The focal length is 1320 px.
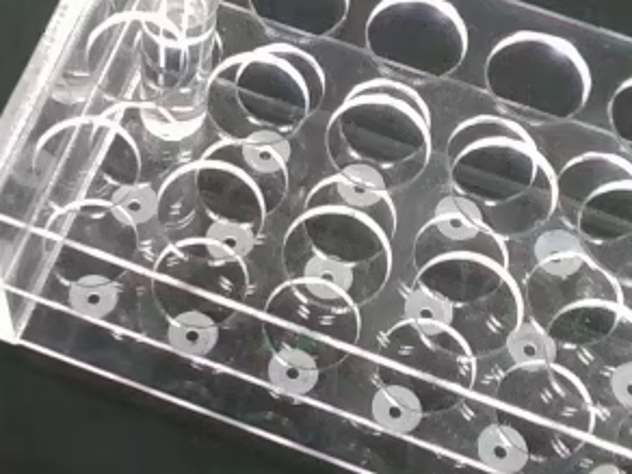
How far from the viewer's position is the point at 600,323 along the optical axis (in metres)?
0.297

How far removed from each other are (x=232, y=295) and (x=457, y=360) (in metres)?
0.051

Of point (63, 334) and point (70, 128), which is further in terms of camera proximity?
point (63, 334)

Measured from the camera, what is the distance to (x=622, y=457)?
0.963 ft

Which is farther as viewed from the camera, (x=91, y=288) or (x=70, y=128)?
(x=91, y=288)

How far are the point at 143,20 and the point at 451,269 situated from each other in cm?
9.4

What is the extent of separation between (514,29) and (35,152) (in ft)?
0.309

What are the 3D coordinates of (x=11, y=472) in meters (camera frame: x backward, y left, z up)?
(-0.280, 0.065, -0.051)

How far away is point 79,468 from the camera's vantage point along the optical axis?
28.2cm

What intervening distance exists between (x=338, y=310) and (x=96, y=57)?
0.279 ft

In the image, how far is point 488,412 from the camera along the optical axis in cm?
29.4

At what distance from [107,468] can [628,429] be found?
0.112 meters

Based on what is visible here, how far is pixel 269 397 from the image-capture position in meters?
0.292

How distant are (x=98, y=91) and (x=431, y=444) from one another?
106 millimetres

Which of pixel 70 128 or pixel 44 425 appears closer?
pixel 70 128

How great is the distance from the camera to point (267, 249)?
300 mm

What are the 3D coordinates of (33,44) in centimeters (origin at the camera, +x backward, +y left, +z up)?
(-32.2, 7.0, 4.8)

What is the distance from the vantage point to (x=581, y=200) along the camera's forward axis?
0.938 feet

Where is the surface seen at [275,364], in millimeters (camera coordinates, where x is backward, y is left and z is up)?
(-293, 9, -28)

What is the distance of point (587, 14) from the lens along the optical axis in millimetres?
347

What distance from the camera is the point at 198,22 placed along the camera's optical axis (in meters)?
0.260
